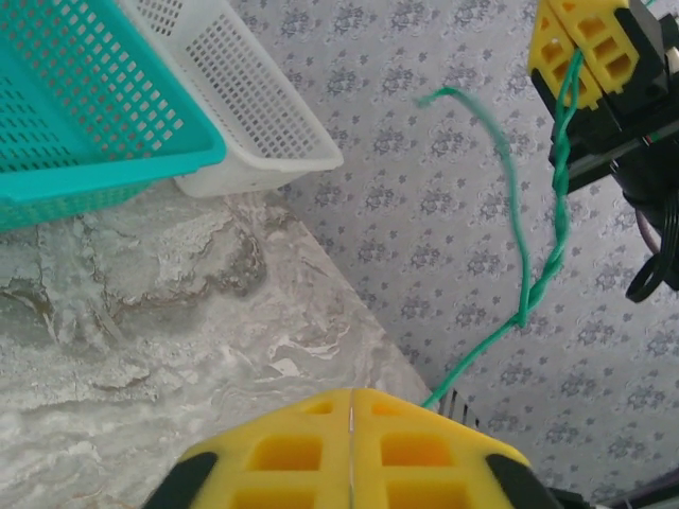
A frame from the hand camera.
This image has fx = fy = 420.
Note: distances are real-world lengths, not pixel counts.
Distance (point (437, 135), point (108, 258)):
45.8 cm
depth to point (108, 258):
33.2 cm
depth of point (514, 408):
65.9 cm
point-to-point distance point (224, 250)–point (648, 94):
37.9 cm
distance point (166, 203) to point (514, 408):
59.0 cm
